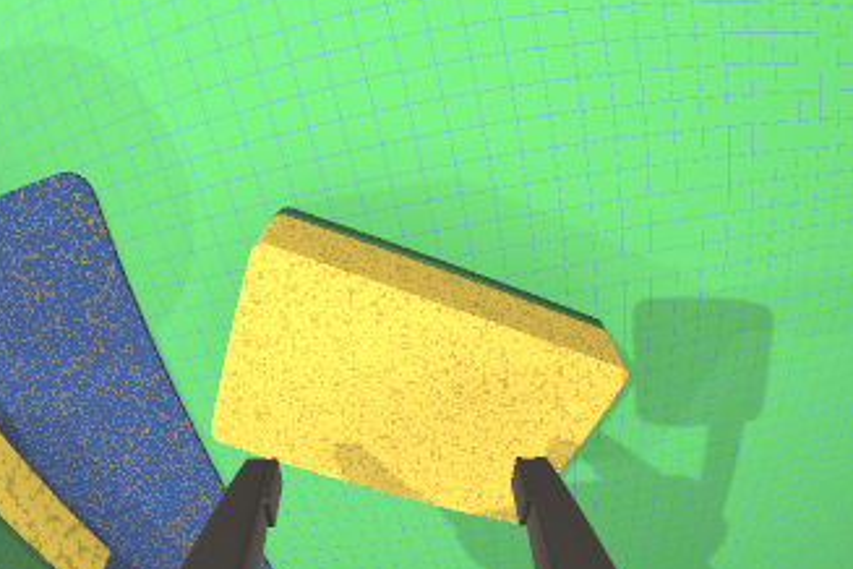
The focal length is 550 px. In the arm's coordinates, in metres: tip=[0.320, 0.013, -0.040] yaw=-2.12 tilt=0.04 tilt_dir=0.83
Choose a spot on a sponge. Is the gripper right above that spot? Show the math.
Sponge: at (405, 369)
Spot straight below the gripper: (400, 404)
Gap right in the picture ≈ 0.002 m
Gap up in the picture ≈ 0.012 m
Picture right, in the arm's axes = (cos(yaw), sin(yaw)) = (cos(-2.12), sin(-2.12)) = (-0.522, -0.853)
Picture up, in the arm's axes = (-sin(yaw), cos(yaw)) = (0.853, -0.522)
Move = gap right · picture right + gap up · picture up = 0.002 · (-0.522, -0.853) + 0.012 · (0.853, -0.522) = (0.009, -0.008) m
Target = tip + move = (0.320, 0.013) + (0.009, -0.008) = (0.329, 0.005) m
Length of the move = √(0.009² + (-0.008)²) = 0.012 m
Lined up (within 0.02 m)? 0.012 < 0.02, so yes
